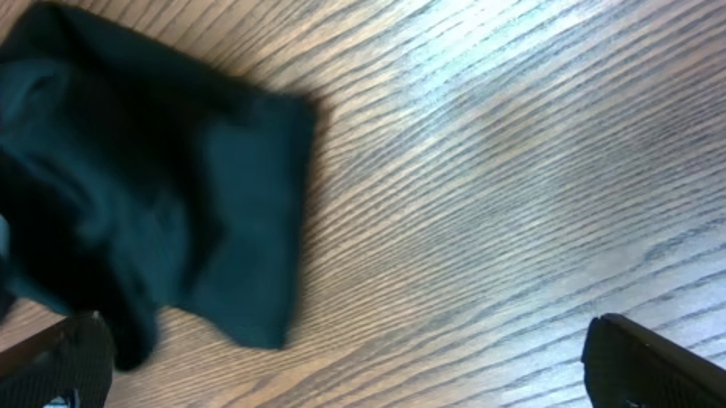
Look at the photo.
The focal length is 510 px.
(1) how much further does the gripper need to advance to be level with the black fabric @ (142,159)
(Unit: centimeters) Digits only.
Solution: 18.0
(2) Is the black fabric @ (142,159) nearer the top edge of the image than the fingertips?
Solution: yes
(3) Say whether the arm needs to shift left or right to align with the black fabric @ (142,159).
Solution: left
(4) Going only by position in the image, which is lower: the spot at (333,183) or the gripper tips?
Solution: the gripper tips
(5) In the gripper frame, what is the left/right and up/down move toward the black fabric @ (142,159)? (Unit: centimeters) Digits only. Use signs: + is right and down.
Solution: [-11.4, 4.7]
